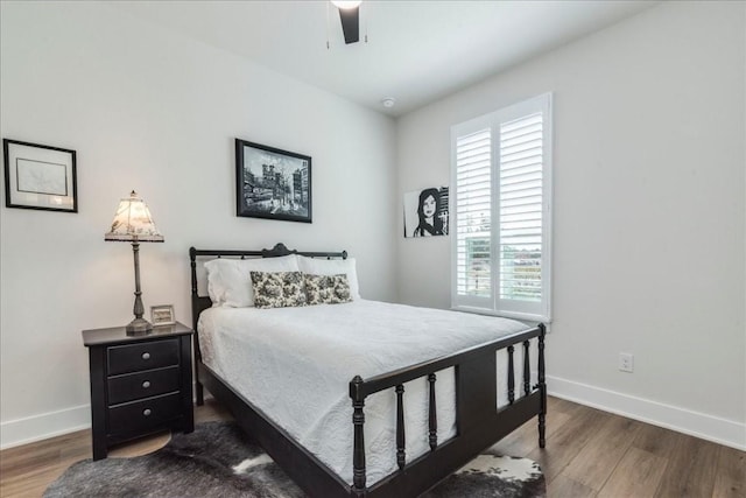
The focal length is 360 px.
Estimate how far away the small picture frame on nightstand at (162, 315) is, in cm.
241.4
